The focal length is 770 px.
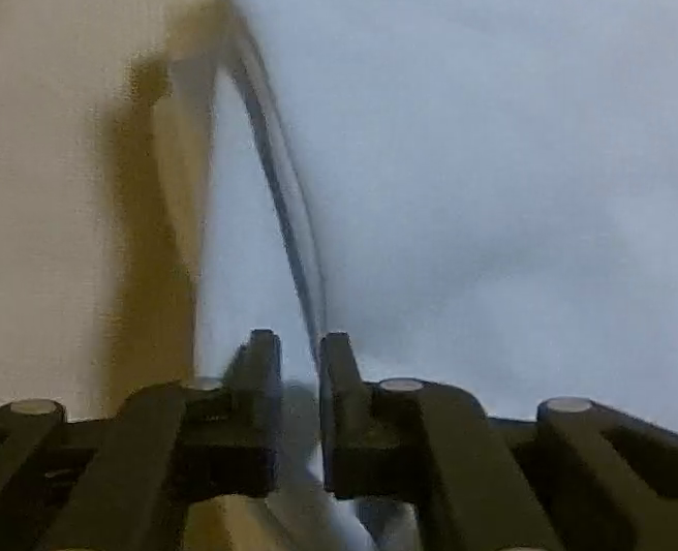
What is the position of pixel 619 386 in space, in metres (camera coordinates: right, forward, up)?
(0.077, 0.203, -0.032)

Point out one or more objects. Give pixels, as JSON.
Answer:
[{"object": "light blue garment", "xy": [522, 146]}]

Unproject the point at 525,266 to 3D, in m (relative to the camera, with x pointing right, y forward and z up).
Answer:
(0.049, 0.199, 0.002)

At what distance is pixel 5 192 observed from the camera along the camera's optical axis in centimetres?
25.6

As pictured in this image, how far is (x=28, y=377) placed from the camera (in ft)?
0.752

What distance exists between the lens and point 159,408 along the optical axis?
3.95 inches

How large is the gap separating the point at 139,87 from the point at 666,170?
0.191 metres

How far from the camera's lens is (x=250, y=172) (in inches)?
6.77

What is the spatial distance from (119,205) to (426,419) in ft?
0.628

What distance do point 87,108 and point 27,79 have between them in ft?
0.095

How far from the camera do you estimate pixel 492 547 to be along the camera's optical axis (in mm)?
69

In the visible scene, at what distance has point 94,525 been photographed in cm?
7.2

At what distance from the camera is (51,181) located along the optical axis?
0.857 feet

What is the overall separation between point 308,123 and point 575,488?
11.5 cm

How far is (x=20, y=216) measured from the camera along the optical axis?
25.4 centimetres
